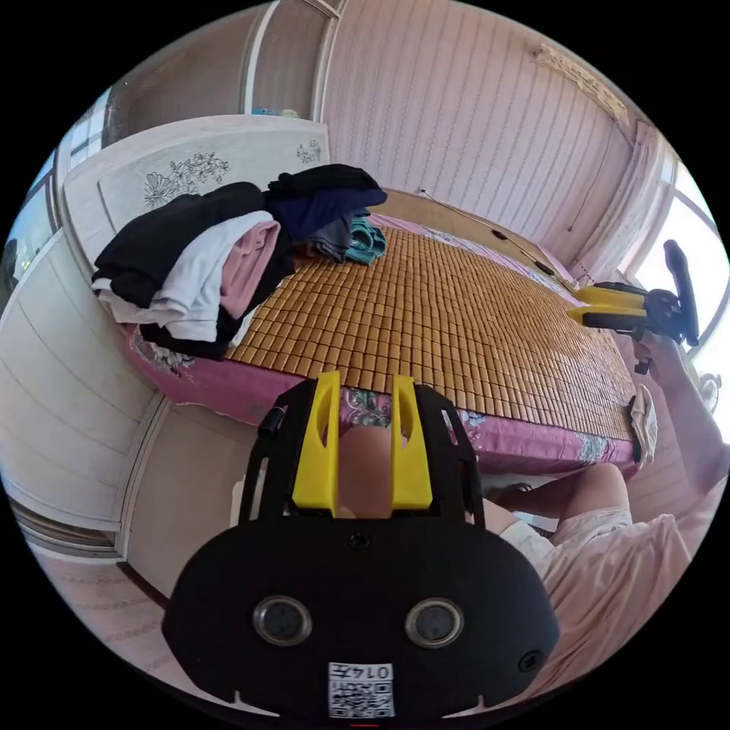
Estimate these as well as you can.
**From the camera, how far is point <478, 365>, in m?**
Approx. 0.432 meters

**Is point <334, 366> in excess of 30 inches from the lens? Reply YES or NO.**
NO

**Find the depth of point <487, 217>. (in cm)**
Approx. 132.1 centimeters

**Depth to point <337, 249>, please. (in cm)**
Approx. 50.8 centimeters

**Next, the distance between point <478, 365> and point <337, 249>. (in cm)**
Approx. 45.4 centimeters

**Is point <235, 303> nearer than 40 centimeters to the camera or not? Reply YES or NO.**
YES

